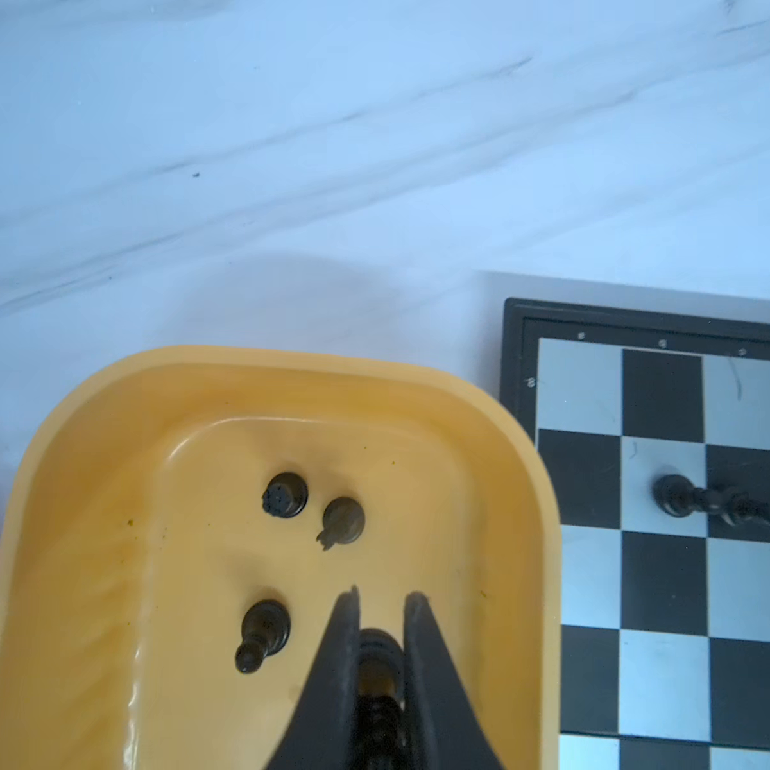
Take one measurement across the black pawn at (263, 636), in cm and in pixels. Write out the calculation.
Actual size ≈ 2.7 cm
Edges: (256, 670), (271, 599)
Apparent size = √((271 - 256)² + (670 - 599)²) = 73 px
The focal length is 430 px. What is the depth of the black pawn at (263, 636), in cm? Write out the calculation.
Distance from the camera = focal length · actual size / apparent size = 430 · 2.7 / 73 = 15.9 cm
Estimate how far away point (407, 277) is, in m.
0.207
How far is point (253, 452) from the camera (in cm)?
19.0
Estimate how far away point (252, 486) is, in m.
0.188
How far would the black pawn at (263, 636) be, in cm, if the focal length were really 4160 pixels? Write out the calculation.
Distance from the camera = focal length · actual size / apparent size = 4160 · 2.7 / 73 = 153.9 cm
